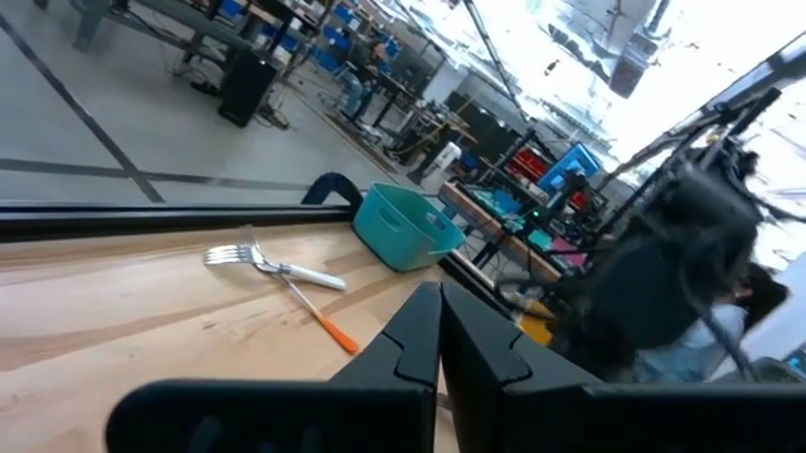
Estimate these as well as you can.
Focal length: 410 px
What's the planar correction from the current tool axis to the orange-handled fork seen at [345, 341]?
71 mm left and 188 mm down
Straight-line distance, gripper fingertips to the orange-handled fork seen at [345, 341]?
About 319 mm
